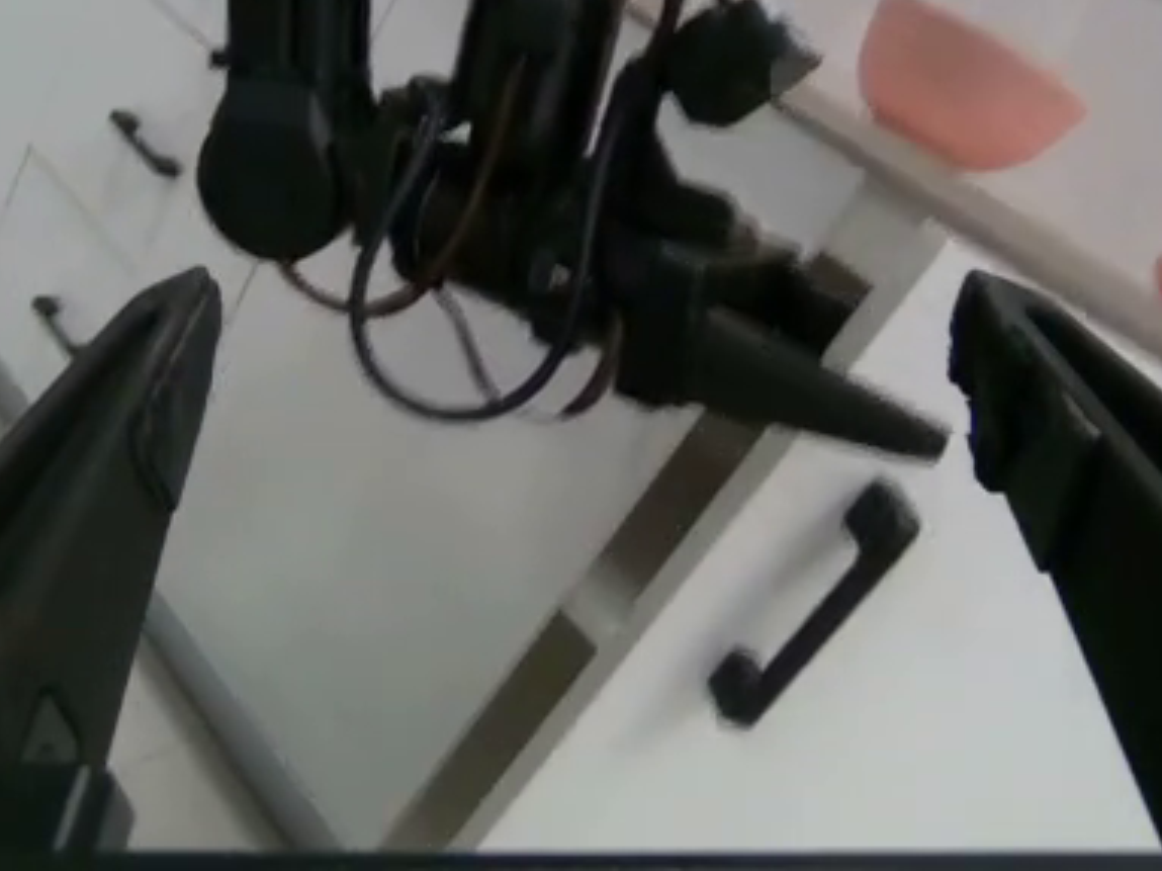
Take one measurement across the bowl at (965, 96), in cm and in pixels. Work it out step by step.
Physical span ≈ 13.3 cm
Endpoints: (866, 38), (1052, 148)
Span in pixels = √((1052 − 866)² + (148 − 38)²) = 216 px
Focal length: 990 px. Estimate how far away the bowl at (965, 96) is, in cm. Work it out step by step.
Distance from the camera = focal length × physical span ÷ span in pixels = 990 × 13.3 ÷ 216 = 61.0 cm
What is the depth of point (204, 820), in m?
0.84
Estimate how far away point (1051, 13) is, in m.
1.04
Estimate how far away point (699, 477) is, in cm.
62.4
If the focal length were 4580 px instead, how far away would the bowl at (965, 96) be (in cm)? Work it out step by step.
Distance from the camera = focal length × physical span ÷ span in pixels = 4580 × 13.3 ÷ 216 = 282.0 cm
